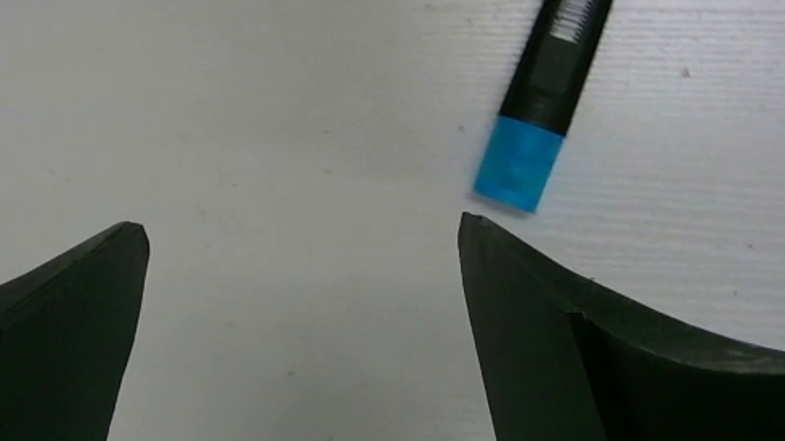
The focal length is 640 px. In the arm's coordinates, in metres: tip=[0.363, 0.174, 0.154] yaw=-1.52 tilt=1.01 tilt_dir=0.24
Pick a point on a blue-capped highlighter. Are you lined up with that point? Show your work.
Blue-capped highlighter: pixel (543, 93)
Where the gripper would land if it went straight down: (402, 226)
Error right in the image: about 0.060 m
Error up in the image: about 0.050 m
Image right, in the arm's axes = (cos(yaw), sin(yaw)) = (cos(-1.52), sin(-1.52)) = (0.051, -0.999)
Image up, in the arm's axes = (-sin(yaw), cos(yaw)) = (0.999, 0.051)
Move = error right * image right + error up * image up = 0.060 * (0.051, -0.999) + 0.050 * (0.999, 0.051) = (0.053, -0.057) m
Target = tip + move = (0.363, 0.174) + (0.053, -0.057) = (0.416, 0.117) m
Distance to move = sqrt(0.053^2 + (-0.057)^2) = 0.078 m
Lined up (within 0.02 m)? 0.078 >= 0.02, so no
